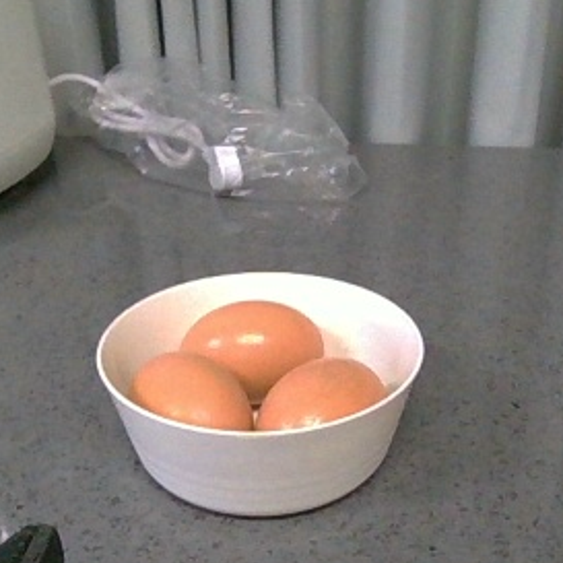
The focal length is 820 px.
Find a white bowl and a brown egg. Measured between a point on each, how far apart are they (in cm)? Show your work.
White bowl: at (246, 473), depth ≈ 27.0 cm
Brown egg: at (320, 390), depth ≈ 28.2 cm
Difference across the image ≈ 3.6 cm
Depth difference = 28.2 - 27.0 = 1.2 cm
Straight-line distance = √(difference across the image² + depth difference²) = √(3.6² + 1.2²) = 3.8 cm
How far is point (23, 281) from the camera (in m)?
0.46
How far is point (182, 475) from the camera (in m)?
0.28
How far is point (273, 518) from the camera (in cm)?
29.4
